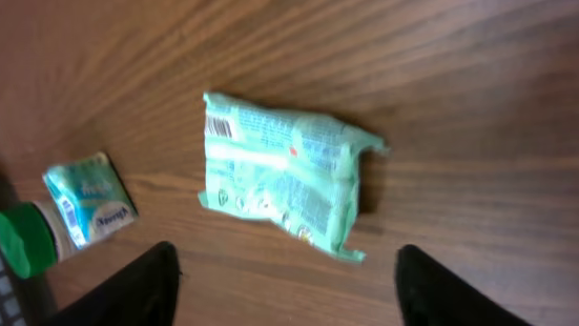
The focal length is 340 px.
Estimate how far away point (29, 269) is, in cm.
29.4
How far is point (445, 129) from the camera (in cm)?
15.8
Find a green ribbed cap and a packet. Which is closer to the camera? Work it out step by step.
Green ribbed cap: pixel (23, 236), depth ≈ 28.9 cm
Packet: pixel (280, 153), depth ≈ 18.7 cm
Compare the depths: 18.7 < 28.9
Closer to the camera: packet
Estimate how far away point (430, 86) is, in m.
0.157
